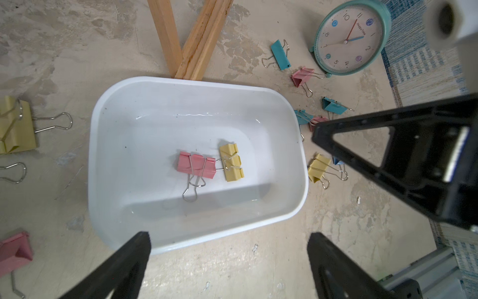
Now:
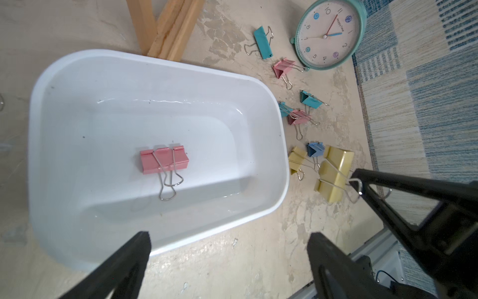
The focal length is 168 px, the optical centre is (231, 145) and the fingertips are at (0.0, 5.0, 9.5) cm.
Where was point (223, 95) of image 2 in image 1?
[241, 107]
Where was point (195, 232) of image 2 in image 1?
[212, 231]
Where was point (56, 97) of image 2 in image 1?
[107, 116]
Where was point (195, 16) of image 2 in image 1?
[215, 39]
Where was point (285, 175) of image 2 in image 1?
[303, 182]
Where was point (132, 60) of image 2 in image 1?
[163, 83]
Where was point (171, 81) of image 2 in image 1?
[195, 97]
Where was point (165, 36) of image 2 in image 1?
[189, 60]
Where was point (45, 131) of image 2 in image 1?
[100, 142]
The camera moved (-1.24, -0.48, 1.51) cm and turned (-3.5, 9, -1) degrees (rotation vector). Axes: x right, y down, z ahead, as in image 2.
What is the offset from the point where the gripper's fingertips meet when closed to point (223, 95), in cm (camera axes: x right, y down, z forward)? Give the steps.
Match in image 1: (241, 107)
Lens distortion: small
Corrected for the turn = (241, 107) rotated by (3.5, -9, 1) degrees = (215, 96)
Parallax in x = 215 - 223 = -8 px, too small to triangulate
Depth by eye: about 24.9 cm
Right of the camera: about -1.2 cm
Down from the camera: about -6.9 cm
From the fingertips = (right, down, depth) - fingertips = (-1.2, -6.9, 24.9) - (0.0, 5.0, 9.5) = (-1.2, -11.9, 15.4) cm
Between the fingers? no
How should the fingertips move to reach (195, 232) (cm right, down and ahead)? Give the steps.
Match in image 1: (212, 231)
Lens distortion: small
Corrected for the turn = (212, 231) rotated by (3.5, -9, 1) degrees = (184, 220)
Parallax in y = 220 - 232 = -12 px
Pixels from centre = 220 - 145 = 75 px
Depth = (focal length * move down - pixels from centre * move ahead) / parallax = (168 * (-0.48) - 75 * 1.51) / (-12) = (-80.64 - 113.25) / (-12) = -193.89 / (-12) = 16.2 cm
Right of the camera: about -3.5 cm
Down from the camera: about 7.9 cm
From the fingertips = (right, down, depth) - fingertips = (-3.5, 7.9, 16.2) - (0.0, 5.0, 9.5) = (-3.5, 2.9, 6.7) cm
Between the fingers? no
